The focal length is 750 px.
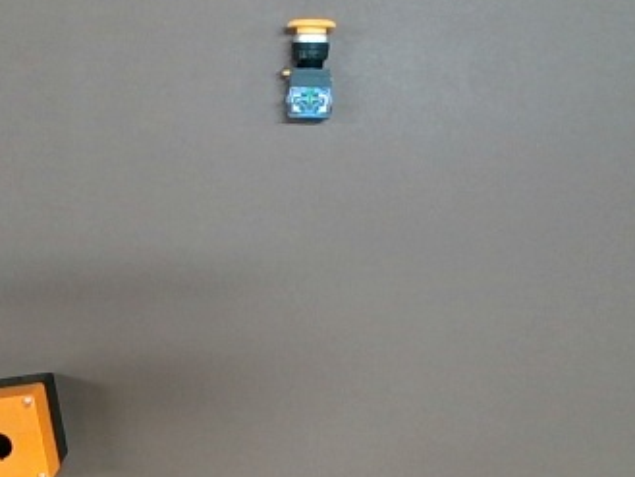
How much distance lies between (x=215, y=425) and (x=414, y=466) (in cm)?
17.8

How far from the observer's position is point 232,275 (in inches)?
24.78

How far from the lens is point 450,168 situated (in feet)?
2.08

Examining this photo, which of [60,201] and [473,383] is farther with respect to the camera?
[473,383]

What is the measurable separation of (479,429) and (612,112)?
288 millimetres

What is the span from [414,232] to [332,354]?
12.4 centimetres

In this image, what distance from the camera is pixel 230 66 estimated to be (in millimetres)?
609

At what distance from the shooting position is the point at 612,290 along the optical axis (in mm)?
661

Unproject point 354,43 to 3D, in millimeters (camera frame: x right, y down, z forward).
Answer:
(28, -158, 616)

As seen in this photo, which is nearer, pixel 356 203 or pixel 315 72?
pixel 315 72

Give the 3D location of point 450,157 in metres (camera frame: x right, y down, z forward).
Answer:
(0.108, -0.067, 0.634)

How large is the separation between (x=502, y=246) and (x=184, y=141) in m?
0.28

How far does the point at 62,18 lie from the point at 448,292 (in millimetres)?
393

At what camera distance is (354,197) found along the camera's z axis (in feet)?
2.07

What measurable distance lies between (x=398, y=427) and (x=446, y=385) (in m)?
0.06

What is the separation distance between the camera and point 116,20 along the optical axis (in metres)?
0.60

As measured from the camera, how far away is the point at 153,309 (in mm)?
627

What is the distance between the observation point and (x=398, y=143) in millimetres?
629

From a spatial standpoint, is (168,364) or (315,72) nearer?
(315,72)

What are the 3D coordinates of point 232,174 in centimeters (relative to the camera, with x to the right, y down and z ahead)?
(-7.1, -5.3, 61.9)

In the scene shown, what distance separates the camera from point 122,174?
61.1 centimetres
